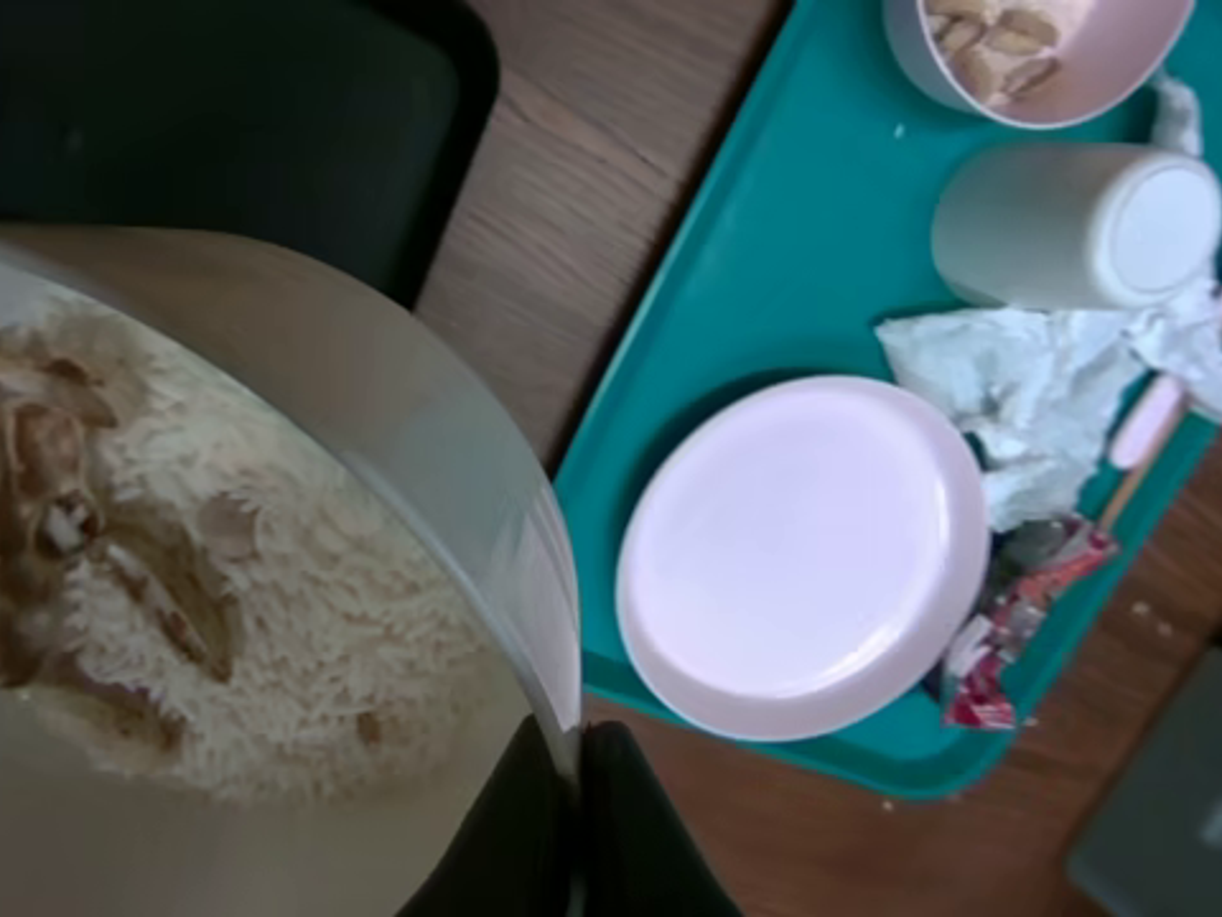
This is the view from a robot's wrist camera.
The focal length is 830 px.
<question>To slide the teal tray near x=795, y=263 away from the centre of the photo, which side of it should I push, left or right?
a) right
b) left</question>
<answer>b</answer>
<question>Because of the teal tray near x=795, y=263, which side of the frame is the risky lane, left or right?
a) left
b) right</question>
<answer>b</answer>
